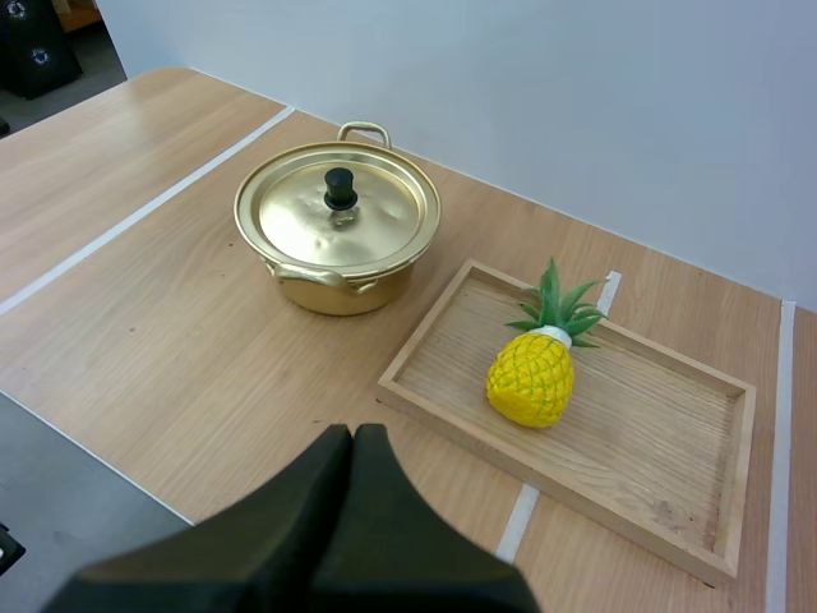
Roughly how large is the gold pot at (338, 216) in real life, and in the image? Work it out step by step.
Actual span ~ 16.7 cm
Edges: (294, 148), (398, 295)
Span in pixels = sqrt((398 - 294)**2 + (295 - 148)**2) = 180 px
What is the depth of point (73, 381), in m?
0.38
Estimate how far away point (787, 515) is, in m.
0.35
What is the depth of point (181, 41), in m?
0.66
